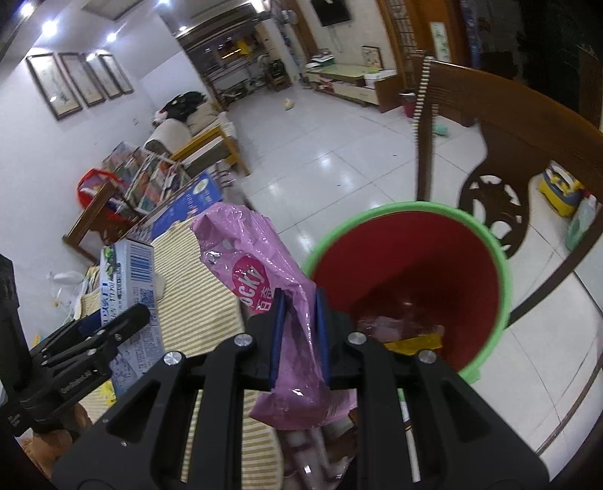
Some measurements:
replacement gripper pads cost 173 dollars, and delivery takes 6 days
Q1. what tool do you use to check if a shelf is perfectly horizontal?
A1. a spirit level

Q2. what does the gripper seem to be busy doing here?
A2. it looks like it's putting a piece of trash into a bin.

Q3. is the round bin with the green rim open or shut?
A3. open

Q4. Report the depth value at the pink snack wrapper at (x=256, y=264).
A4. 5.0 in

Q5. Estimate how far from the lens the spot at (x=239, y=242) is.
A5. 4.9 in

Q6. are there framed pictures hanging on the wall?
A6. yes, on the left wall

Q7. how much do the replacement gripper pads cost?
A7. 173 dollars

